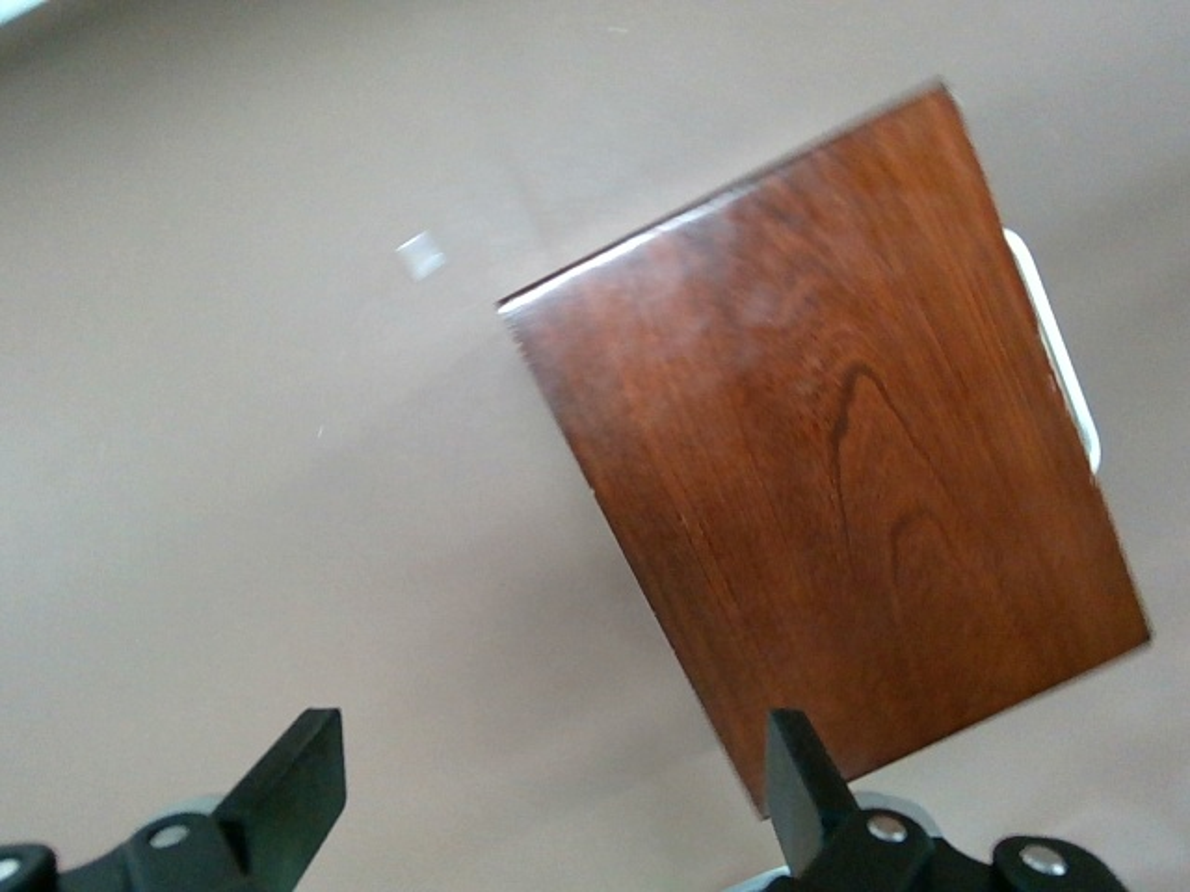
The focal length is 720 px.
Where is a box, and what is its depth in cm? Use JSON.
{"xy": [837, 428], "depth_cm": 39.0}
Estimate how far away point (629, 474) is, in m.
0.392
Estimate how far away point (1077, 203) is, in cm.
57.2
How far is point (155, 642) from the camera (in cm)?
62.1
